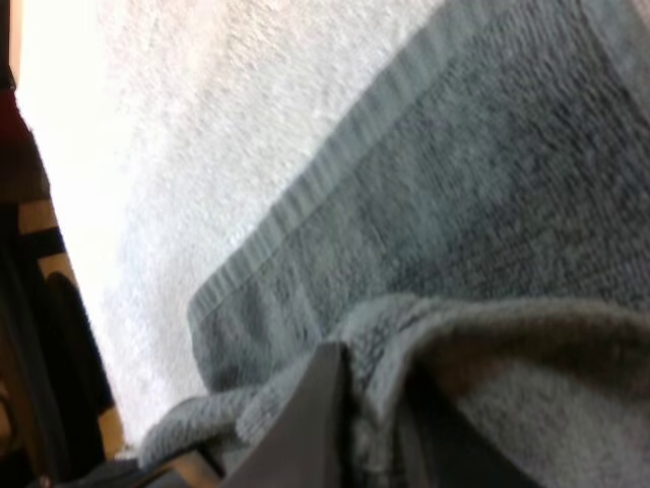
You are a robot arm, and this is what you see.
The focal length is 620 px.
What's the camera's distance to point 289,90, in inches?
8.7 inches
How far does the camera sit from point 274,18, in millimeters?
218 millimeters
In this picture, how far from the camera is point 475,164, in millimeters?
173 millimeters
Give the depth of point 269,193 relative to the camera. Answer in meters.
0.256 meters
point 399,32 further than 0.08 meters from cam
yes
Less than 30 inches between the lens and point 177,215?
yes
